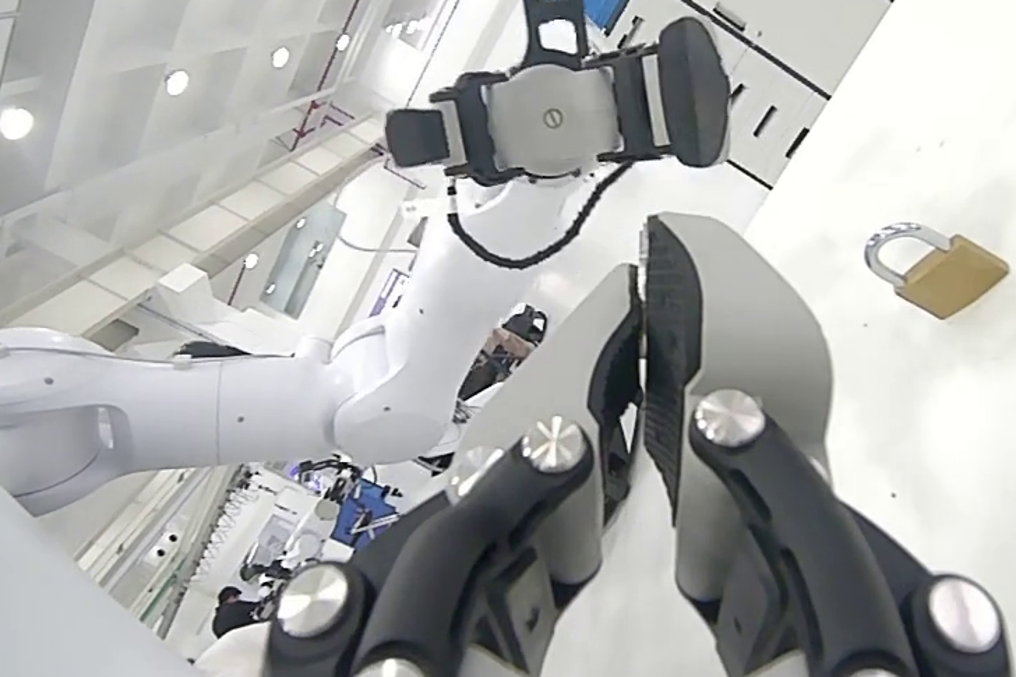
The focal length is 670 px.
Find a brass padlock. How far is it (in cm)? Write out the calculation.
Location: (955, 271)
Endpoints: (912, 304), (947, 239)
Size in pixels = √((947 - 912)² + (304 - 239)²) = 74 px
Real size ≈ 3.8 cm
Distance from the camera = focal length × real size / size in pixels = 670 × 3.8 / 74 = 34.4 cm
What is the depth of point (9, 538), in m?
0.340
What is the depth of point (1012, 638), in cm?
22.3
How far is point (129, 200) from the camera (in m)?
4.489
